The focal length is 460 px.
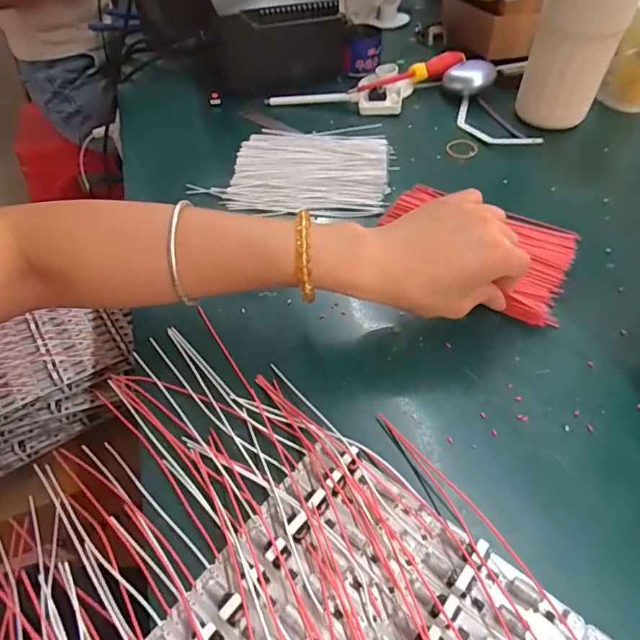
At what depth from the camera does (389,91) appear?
1.600 ft

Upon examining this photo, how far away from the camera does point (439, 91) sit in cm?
52.1

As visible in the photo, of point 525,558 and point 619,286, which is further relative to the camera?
point 619,286

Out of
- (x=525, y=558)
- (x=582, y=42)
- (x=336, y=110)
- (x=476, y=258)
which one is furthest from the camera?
(x=336, y=110)

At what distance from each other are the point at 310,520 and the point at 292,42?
484mm

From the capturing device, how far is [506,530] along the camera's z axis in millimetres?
240

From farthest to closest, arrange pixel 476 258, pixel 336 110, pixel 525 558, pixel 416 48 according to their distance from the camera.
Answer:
pixel 416 48
pixel 336 110
pixel 476 258
pixel 525 558

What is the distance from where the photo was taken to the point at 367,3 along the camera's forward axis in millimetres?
603

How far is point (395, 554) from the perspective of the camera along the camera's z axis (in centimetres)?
22.9

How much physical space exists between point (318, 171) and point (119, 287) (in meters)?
0.22

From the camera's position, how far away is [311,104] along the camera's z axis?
514mm

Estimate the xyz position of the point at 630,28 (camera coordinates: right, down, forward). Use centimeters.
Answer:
(28.2, -26.5, 42.1)

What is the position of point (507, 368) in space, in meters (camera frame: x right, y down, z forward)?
(0.121, 0.031, 0.299)

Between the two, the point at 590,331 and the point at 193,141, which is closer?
the point at 590,331

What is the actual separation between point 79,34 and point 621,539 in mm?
1108

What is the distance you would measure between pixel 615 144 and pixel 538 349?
369 millimetres

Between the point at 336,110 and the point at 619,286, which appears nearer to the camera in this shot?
the point at 619,286

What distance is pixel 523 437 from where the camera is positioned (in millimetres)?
270

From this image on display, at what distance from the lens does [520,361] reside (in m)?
0.30

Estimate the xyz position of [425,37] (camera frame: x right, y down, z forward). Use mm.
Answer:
(130, -347, 569)

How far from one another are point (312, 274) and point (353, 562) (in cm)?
15.0

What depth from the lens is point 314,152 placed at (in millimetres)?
440

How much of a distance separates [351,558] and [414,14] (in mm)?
696
